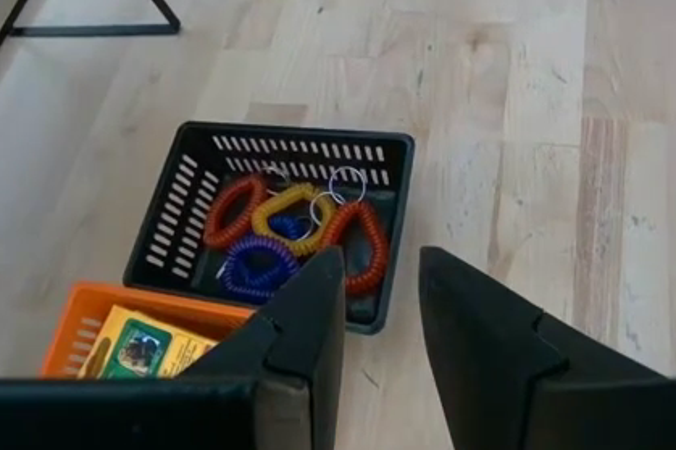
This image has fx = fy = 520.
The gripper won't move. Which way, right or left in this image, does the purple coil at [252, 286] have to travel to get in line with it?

right

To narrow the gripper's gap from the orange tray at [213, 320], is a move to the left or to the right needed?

left

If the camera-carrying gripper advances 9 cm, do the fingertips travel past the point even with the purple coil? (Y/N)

N.

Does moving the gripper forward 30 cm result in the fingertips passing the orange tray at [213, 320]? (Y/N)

Y.

